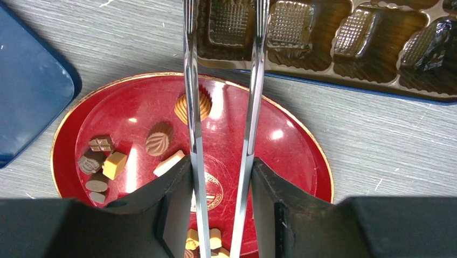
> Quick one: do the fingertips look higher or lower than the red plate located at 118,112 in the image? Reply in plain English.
The fingertips are lower in the image.
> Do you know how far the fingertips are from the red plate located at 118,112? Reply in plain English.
The fingertips are 13.5 centimeters from the red plate located at 118,112.
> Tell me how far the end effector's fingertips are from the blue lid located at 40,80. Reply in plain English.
19.5 centimeters, roughly.
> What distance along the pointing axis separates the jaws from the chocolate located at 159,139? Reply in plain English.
Around 5.6 centimeters forward.
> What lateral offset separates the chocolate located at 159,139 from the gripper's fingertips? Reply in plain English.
Just about 6.0 centimeters left.
